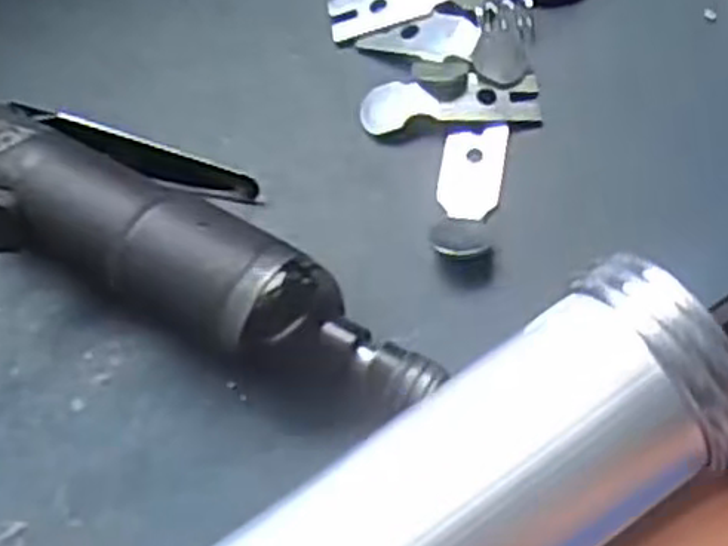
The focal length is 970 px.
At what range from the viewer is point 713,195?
32.1cm

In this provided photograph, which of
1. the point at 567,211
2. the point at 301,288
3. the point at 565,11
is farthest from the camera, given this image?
the point at 565,11

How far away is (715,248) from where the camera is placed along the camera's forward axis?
1.023 ft

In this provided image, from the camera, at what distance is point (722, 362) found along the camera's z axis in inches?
8.06

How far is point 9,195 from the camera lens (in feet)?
1.015

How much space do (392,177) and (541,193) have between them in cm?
5.3

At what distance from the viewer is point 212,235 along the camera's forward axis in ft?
0.961

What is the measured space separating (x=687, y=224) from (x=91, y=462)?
207mm

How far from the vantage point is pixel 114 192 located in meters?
0.304

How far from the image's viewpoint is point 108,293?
314 millimetres

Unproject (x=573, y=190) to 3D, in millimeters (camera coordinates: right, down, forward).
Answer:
(72, -28, 327)

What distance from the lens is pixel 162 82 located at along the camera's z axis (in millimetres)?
366

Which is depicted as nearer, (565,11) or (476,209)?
(476,209)

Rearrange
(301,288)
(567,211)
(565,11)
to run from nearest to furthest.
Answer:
(301,288) → (567,211) → (565,11)

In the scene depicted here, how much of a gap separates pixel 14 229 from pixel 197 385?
7.2cm

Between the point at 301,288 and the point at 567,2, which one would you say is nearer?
the point at 301,288

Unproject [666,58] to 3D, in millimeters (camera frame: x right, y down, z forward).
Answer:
(110, -78, 344)

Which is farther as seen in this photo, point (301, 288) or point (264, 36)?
point (264, 36)

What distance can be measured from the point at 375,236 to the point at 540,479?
0.453 feet

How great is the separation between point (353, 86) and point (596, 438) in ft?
0.620

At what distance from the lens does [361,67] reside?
0.360 meters

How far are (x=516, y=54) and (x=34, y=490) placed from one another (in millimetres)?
216

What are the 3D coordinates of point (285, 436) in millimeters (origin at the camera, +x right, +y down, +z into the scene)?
(-24, 51, 305)
